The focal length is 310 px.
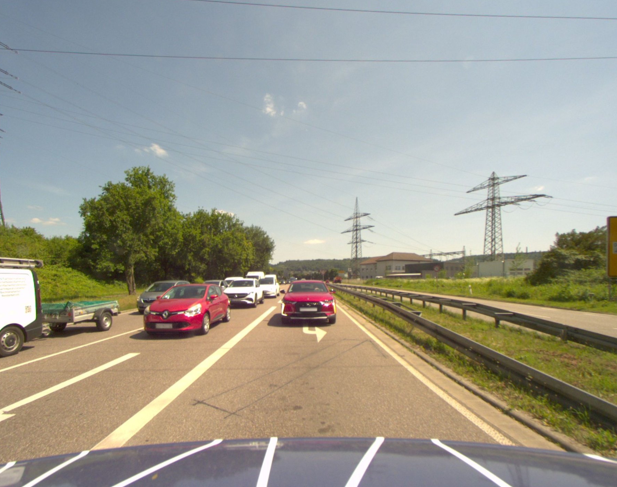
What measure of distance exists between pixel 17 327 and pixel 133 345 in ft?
8.04

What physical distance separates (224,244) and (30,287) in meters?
31.0

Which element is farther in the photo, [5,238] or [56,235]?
[56,235]

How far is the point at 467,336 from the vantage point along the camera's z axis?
331 inches

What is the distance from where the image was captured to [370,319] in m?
11.8

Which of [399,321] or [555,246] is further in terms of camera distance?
[555,246]

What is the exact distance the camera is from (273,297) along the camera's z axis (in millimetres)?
26100

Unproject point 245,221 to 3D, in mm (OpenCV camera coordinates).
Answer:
(-8408, -2732, 39983)

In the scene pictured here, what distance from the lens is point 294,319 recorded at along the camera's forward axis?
404 inches

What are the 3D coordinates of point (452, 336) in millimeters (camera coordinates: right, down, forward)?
(3570, 2386, 8185)

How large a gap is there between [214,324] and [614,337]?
12.0m

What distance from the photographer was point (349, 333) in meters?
9.41

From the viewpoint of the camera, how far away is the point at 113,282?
100 feet

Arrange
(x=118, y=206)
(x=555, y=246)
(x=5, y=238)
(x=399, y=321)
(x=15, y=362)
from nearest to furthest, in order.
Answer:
(x=15, y=362)
(x=399, y=321)
(x=118, y=206)
(x=5, y=238)
(x=555, y=246)

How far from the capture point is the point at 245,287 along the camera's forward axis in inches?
750

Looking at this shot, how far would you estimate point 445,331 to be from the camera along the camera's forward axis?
9.05 m

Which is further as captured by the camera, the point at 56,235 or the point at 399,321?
the point at 56,235

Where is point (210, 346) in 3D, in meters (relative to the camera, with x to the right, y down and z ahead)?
(-2.50, 2.59, 7.43)

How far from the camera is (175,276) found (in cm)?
5366

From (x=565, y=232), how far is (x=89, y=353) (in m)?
44.7

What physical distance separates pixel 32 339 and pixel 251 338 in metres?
5.20

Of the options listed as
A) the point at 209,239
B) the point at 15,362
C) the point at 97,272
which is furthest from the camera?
the point at 209,239

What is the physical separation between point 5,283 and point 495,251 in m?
77.0
